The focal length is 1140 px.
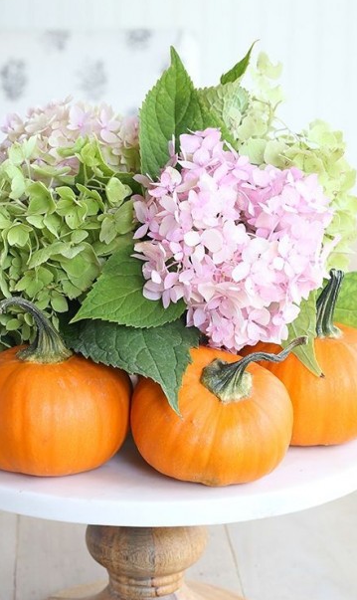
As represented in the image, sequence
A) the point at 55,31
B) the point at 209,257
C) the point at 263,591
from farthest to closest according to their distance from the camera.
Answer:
the point at 55,31 → the point at 263,591 → the point at 209,257

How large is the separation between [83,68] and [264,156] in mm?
1760

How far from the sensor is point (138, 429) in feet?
2.87

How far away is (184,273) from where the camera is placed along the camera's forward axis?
2.75 feet

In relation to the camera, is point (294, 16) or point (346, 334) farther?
point (294, 16)

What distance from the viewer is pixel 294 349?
93 centimetres

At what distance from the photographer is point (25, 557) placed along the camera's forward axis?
1313 millimetres

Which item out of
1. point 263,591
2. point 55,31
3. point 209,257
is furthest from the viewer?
point 55,31

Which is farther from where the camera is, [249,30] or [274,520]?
[249,30]

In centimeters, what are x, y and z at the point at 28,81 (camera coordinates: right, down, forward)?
(-34, -49, 255)

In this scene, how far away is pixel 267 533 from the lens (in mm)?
1389

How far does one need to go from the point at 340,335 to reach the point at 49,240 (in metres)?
0.26

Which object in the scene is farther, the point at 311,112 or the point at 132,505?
the point at 311,112

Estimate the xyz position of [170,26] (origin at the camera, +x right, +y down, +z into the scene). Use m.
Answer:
(-0.02, -0.70, 2.94)

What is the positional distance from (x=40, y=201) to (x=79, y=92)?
1.77m

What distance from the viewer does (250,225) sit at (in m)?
0.85

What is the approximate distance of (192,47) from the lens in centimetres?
267

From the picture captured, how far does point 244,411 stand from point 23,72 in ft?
6.00

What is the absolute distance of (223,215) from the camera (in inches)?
32.8

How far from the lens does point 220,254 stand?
2.72ft

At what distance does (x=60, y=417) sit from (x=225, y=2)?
7.37 feet

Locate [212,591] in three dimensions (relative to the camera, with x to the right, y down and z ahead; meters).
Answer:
(0.04, 0.31, 1.19)

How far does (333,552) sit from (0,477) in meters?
0.58
